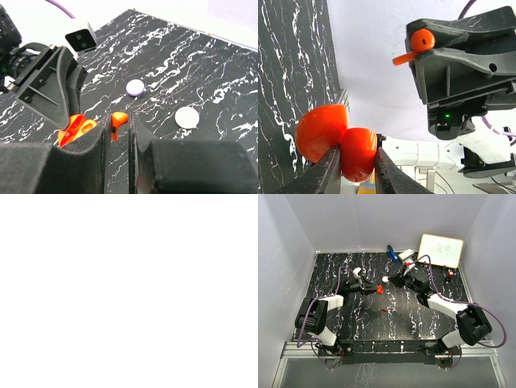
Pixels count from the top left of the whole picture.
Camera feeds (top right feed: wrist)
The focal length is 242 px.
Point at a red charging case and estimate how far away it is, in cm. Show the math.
Position in the image: (352, 150)
Edges: (300, 120), (375, 157)
Apparent size = sqrt((375 - 300)^2 + (157 - 120)^2) = 84 px
Real size ≈ 4.9 cm
Depth = focal length * real size / apparent size = 242 * 4.9 / 84 = 14.1 cm
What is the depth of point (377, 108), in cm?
86.3
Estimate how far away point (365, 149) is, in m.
0.13
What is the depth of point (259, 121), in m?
0.34
